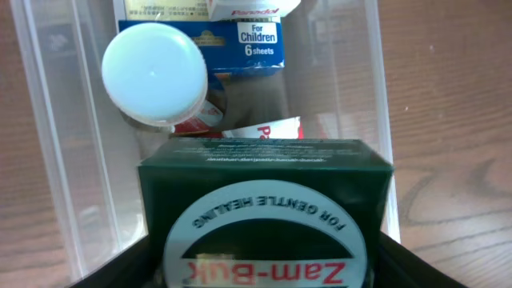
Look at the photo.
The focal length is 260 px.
Input: Alignment to the dark green Zam-Buk box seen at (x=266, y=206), two components please: lateral and vertical. (in inches) Leave out the unit. Positive means right and down.
Output: [+0.1, -1.2]
